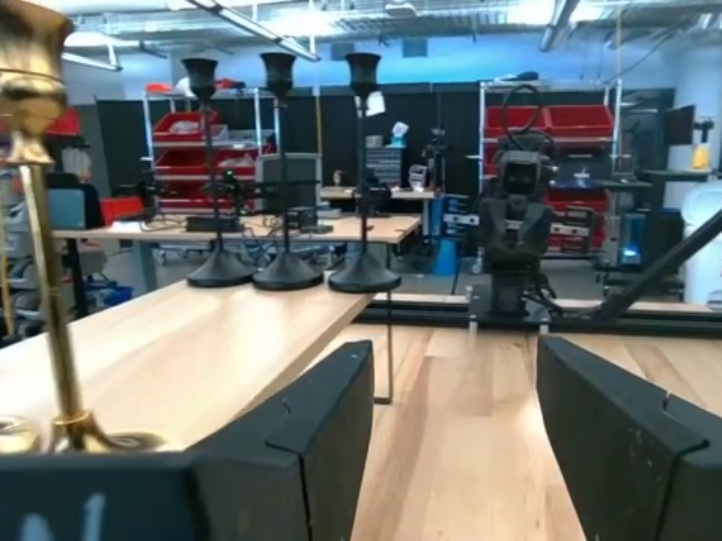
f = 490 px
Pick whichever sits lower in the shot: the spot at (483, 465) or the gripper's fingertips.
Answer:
the spot at (483, 465)
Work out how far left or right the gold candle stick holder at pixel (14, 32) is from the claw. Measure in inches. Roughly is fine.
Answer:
left by 5
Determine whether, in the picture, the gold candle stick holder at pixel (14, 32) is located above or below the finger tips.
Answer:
above
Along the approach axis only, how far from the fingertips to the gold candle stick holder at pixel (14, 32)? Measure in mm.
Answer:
55
